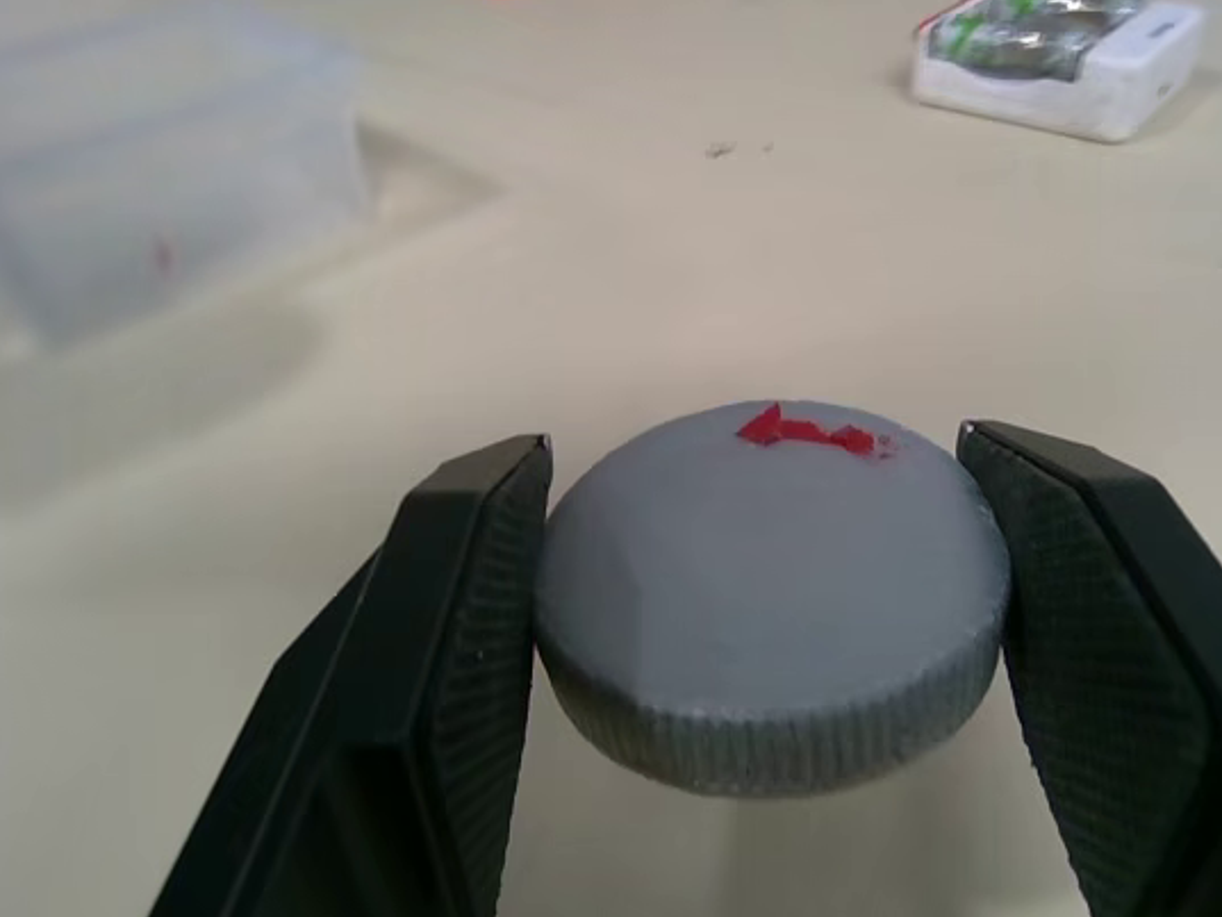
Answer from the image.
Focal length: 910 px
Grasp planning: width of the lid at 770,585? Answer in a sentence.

From the image, the width of the lid at 770,585 is estimated at 43 millimetres.

